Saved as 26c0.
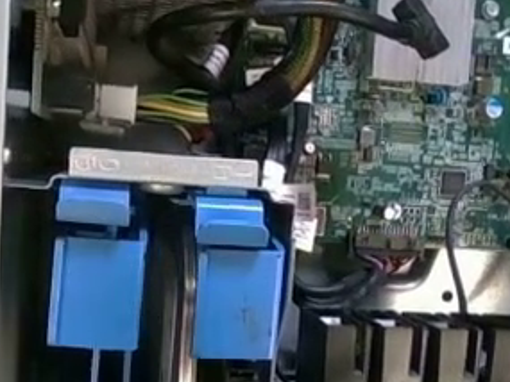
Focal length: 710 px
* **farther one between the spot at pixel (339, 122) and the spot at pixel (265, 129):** spot at pixel (339, 122)
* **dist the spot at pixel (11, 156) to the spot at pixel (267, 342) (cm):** 7
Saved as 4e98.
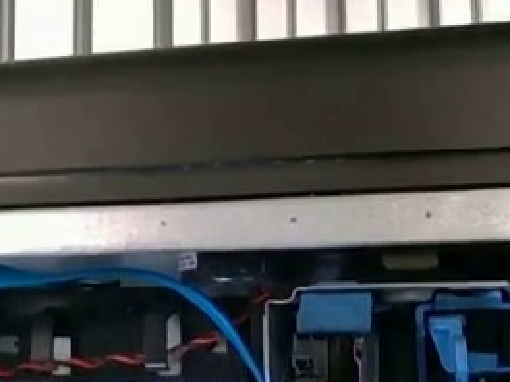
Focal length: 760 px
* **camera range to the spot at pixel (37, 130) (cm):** 18
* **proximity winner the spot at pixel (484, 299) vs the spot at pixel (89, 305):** spot at pixel (484, 299)
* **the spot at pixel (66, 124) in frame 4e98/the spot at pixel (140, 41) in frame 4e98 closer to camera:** spot at pixel (66, 124) in frame 4e98
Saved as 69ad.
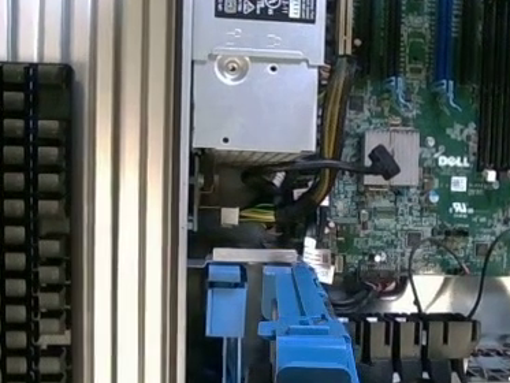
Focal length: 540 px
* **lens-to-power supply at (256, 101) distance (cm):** 27
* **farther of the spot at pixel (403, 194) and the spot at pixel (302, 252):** spot at pixel (403, 194)
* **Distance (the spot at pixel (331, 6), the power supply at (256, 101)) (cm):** 19
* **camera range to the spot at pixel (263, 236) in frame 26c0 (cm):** 17
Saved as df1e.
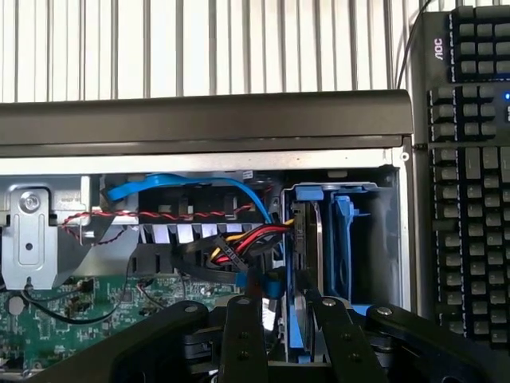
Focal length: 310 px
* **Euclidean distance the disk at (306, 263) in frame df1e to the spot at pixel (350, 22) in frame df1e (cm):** 31
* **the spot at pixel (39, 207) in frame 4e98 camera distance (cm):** 17
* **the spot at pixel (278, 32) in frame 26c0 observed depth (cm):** 30
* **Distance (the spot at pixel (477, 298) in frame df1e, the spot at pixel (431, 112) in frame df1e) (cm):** 20
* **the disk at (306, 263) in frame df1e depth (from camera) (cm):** 20
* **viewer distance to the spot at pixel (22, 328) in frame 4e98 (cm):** 24
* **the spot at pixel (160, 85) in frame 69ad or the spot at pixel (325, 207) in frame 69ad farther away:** spot at pixel (160, 85) in frame 69ad
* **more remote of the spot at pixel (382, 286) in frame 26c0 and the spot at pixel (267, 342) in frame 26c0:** spot at pixel (382, 286) in frame 26c0
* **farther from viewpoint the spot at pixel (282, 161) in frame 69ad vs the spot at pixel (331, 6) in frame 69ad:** spot at pixel (331, 6) in frame 69ad
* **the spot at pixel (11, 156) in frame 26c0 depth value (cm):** 15
